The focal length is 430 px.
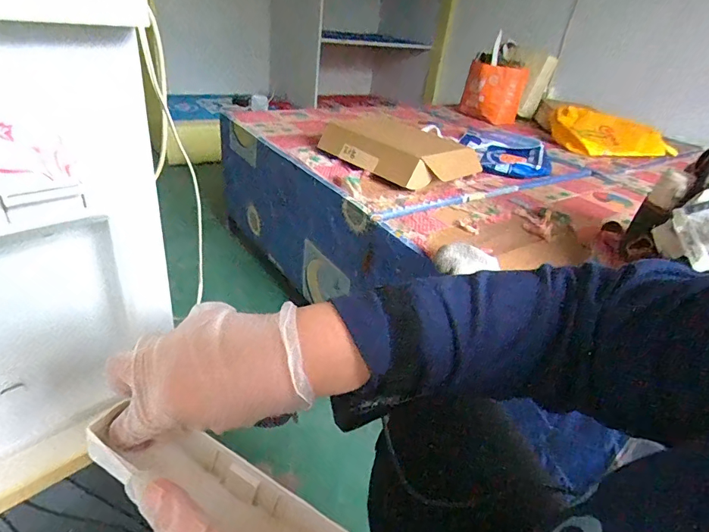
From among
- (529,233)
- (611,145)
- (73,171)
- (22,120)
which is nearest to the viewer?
(22,120)

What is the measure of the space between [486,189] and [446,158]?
0.464 ft

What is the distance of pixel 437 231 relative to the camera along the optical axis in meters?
0.947

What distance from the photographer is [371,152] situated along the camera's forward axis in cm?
113.3

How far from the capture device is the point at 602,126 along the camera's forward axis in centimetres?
164.2

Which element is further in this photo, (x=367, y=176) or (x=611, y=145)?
(x=611, y=145)

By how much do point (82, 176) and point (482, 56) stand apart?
1.729 m

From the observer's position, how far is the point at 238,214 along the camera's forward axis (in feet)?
5.334

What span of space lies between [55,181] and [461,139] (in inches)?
54.56

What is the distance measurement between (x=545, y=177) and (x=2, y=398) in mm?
1300

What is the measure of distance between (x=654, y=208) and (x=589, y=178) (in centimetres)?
56.1

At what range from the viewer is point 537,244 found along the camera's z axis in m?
0.954

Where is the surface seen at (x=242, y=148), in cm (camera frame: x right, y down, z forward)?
(-39.0, -40.8, 149.5)

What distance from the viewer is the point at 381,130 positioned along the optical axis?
134.3 centimetres

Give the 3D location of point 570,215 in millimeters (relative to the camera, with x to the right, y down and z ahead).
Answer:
(548, -128, 1092)

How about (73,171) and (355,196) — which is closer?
(73,171)

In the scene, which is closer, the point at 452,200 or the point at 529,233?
the point at 529,233

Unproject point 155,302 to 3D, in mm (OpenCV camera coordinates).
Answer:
(-214, 39, 464)

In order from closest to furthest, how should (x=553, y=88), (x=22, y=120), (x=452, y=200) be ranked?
(x=22, y=120) → (x=452, y=200) → (x=553, y=88)

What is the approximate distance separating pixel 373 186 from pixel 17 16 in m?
0.896

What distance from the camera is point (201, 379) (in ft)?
0.898

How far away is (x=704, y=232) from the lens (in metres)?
0.668

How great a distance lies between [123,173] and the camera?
0.373 m
